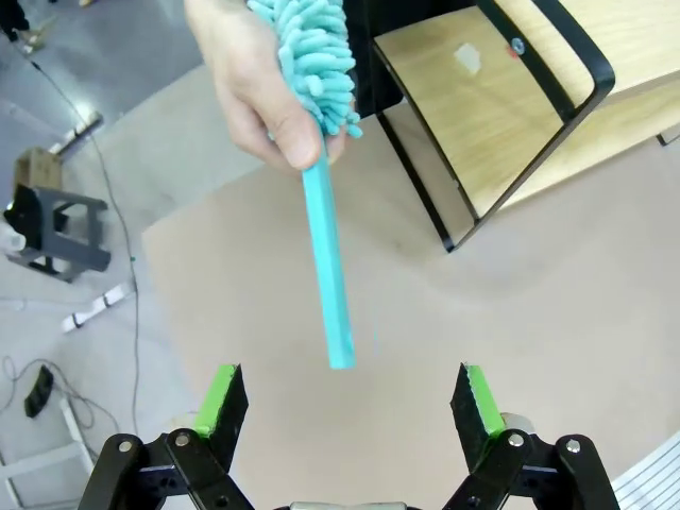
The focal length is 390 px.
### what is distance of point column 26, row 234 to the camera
Around 1.073 meters.

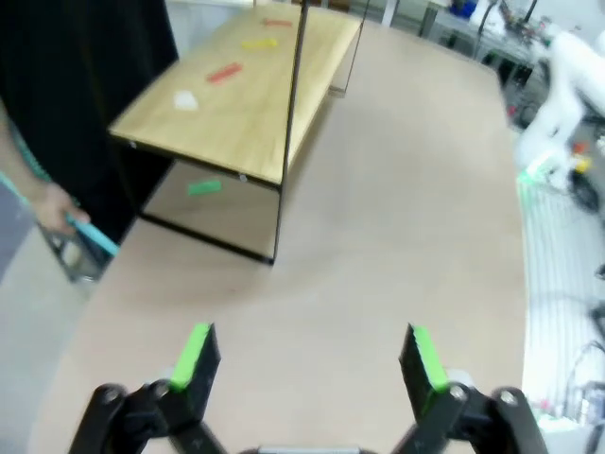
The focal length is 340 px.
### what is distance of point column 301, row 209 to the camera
Around 0.494 meters.

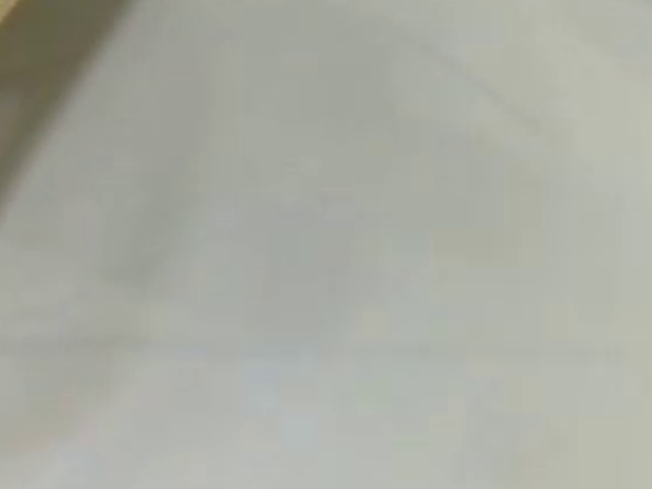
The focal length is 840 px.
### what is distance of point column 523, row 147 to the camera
Around 0.564 meters.

